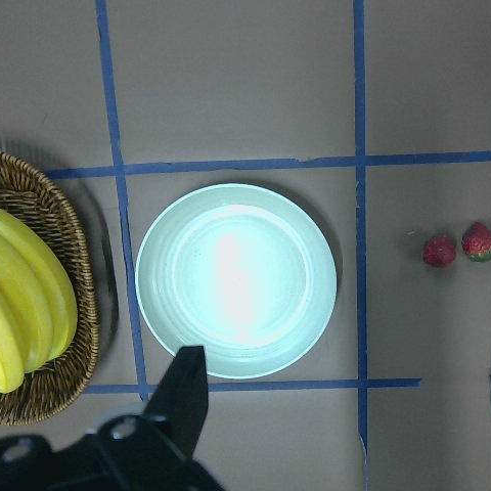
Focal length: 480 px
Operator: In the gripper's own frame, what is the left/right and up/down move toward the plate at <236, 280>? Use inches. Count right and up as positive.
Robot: -3.8, -2.6
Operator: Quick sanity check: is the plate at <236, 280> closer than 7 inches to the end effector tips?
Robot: no
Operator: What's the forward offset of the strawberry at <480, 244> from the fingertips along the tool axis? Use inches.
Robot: 11.7
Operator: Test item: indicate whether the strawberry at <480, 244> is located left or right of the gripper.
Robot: right
